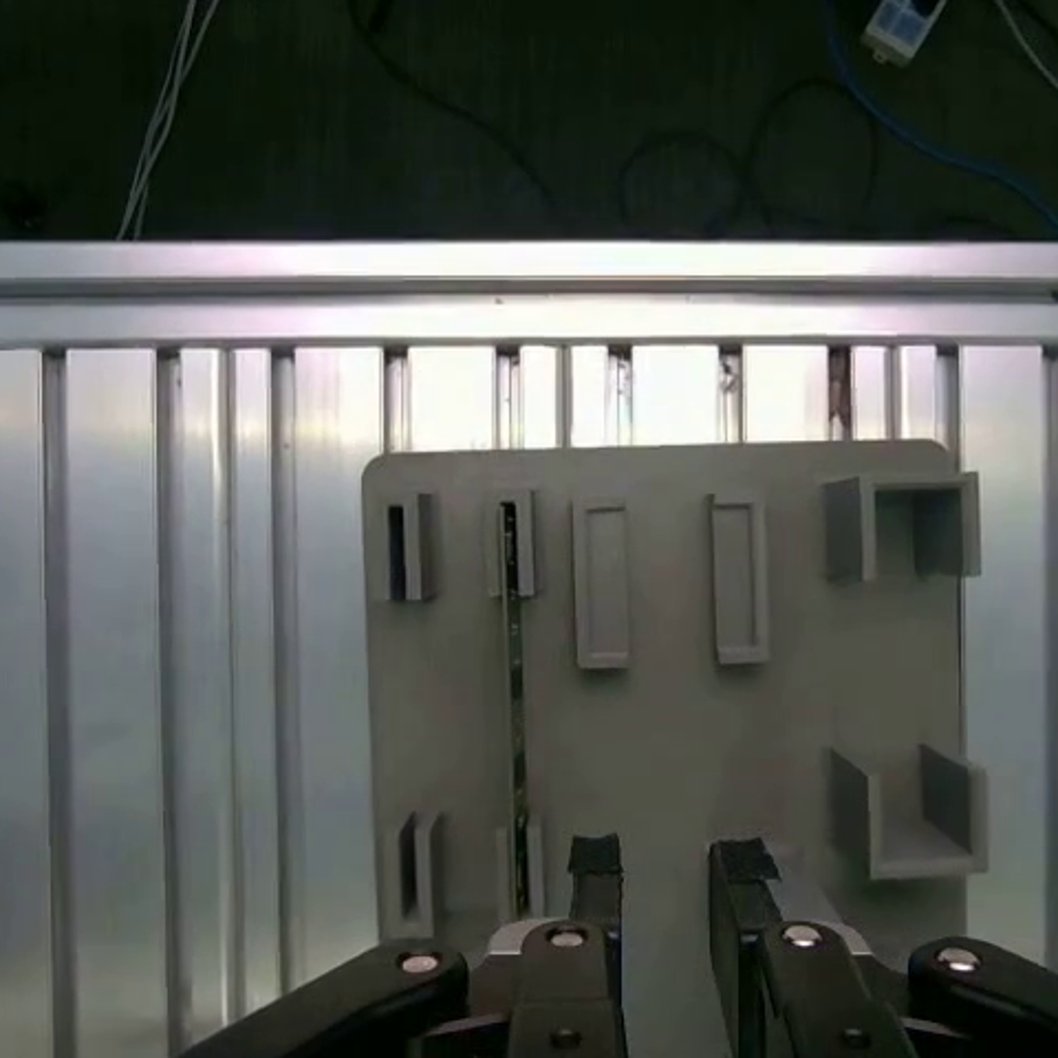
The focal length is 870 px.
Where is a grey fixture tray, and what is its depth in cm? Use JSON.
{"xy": [710, 660], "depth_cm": 30.4}
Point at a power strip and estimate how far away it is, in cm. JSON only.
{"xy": [891, 42], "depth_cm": 113.0}
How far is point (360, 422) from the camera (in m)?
0.308
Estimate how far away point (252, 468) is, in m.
0.306
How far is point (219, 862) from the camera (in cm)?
30.6
